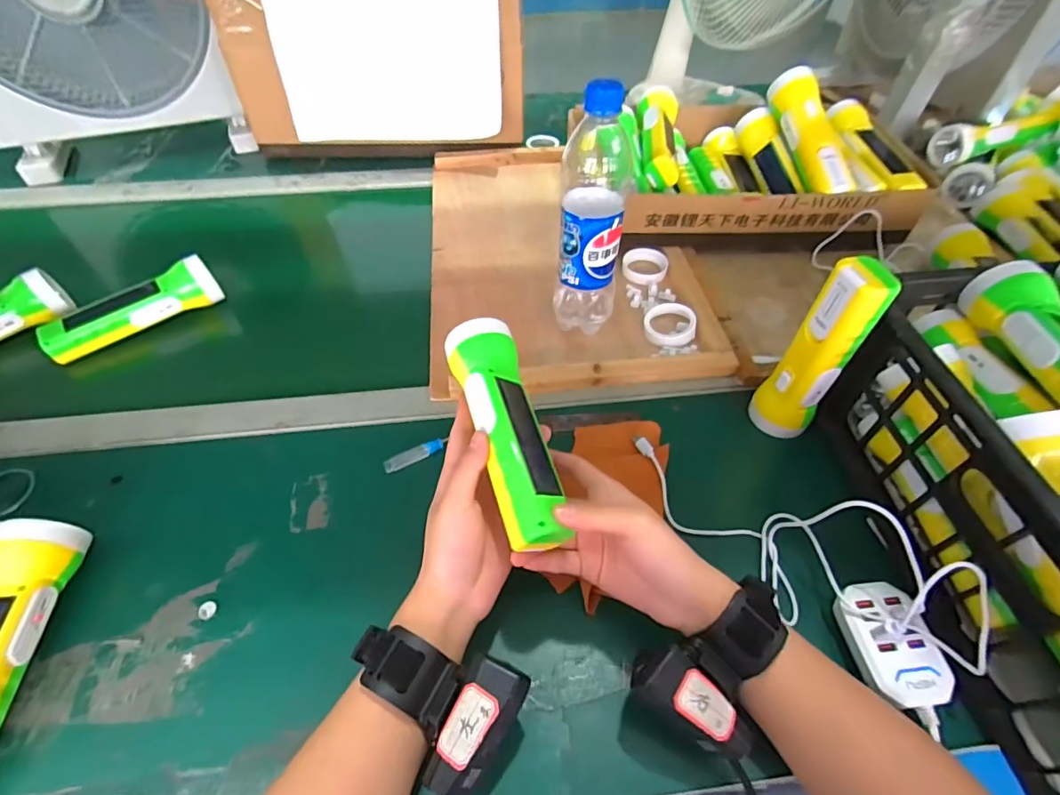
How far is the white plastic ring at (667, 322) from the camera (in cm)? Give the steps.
Edge pixels: (643, 325), (697, 325)
Actual size ≈ 5.7 cm
Size in the image = 697 − 643 = 54 px
Focal length ≈ 500 px
Depth = focal length × actual size / size in the image = 500 × 5.7 / 54 = 52.8 cm
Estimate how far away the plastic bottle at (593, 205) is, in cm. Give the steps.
Edge pixels: (605, 78), (588, 335)
Actual size ≈ 23.9 cm
Size in the image = √((605 − 588)² + (335 − 78)²) = 258 px
Depth = focal length × actual size / size in the image = 500 × 23.9 / 258 = 46.3 cm
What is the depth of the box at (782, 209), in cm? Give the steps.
Edge pixels: (631, 196), (934, 194)
Actual size ≈ 39.3 cm
Size in the image = √((934 − 631)² + (196 − 194)²) = 303 px
Depth = focal length × actual size / size in the image = 500 × 39.3 / 303 = 64.9 cm
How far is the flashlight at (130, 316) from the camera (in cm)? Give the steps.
Edge pixels: (42, 351), (212, 274)
Actual size ≈ 20.3 cm
Size in the image = √((212 − 42)² + (351 − 274)²) = 187 px
Depth = focal length × actual size / size in the image = 500 × 20.3 / 187 = 54.3 cm
